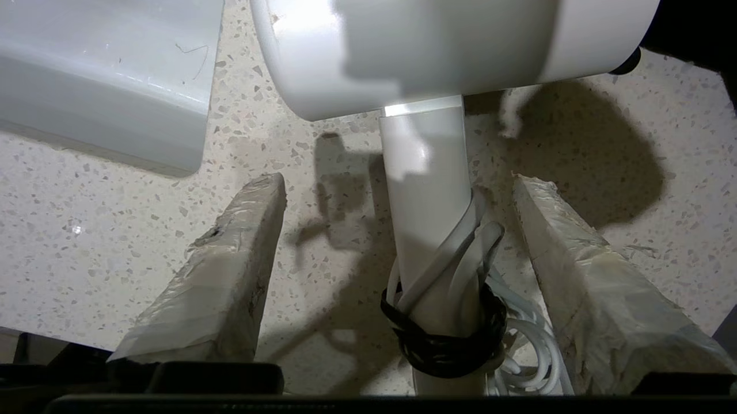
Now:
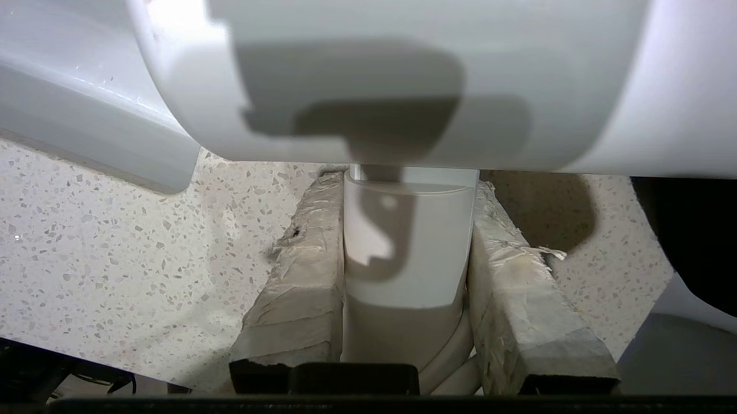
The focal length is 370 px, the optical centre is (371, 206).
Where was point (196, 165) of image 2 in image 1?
[205, 142]
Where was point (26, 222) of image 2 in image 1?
[42, 218]
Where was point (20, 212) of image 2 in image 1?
[35, 209]
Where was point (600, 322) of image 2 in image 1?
[691, 290]
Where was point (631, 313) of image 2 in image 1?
[732, 278]
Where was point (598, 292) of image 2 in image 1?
[688, 255]
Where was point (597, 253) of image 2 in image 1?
[688, 208]
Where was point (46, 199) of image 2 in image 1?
[57, 193]
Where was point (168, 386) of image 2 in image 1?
hidden
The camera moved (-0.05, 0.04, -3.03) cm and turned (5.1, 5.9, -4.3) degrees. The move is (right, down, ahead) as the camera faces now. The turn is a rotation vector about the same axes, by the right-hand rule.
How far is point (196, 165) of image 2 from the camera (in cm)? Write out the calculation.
Same point in image 1: (205, 142)
Lens distortion: small
Corrected for the turn = (205, 142) rotated by (-5.1, -5.9, 4.3) degrees = (164, 159)
Disparity in x = 164 − 196 = -32 px
Pixels from centre = 164 − 371 = -207 px
Depth = (focal length × move right − pixels from centre × move ahead) / disparity = (370 × (-0.05) − (-207) × (-3.03)) / (-32) = (-18.5 − 627.21) / (-32) = -645.71 / (-32) = 20.2 cm
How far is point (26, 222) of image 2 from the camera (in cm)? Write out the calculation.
Same point in image 1: (42, 218)
Lens distortion: small
Corrected for the turn = (42, 218) rotated by (-5.1, -5.9, 4.3) degrees = (-36, 225)
Disparity in x = -36 − 26 = -62 px
Pixels from centre = -36 − 371 = -407 px
Depth = (focal length × move right − pixels from centre × move ahead) / disparity = (370 × (-0.05) − (-407) × (-3.03)) / (-62) = (-18.5 − 1233.21) / (-62) = -1251.71 / (-62) = 20.2 cm
